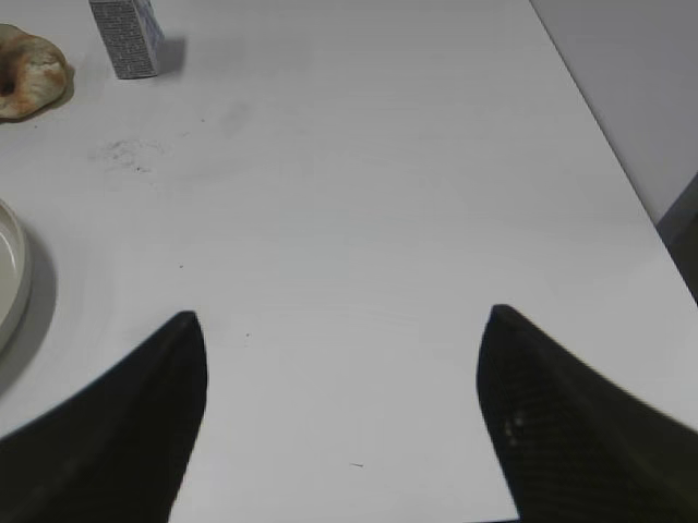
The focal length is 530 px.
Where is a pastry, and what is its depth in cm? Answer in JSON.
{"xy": [29, 71], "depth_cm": 46.5}
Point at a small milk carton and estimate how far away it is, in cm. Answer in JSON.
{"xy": [128, 35], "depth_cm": 46.8}
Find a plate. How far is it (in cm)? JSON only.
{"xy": [10, 278], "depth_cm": 36.5}
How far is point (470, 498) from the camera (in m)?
0.280
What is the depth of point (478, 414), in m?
0.308
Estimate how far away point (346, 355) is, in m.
0.337
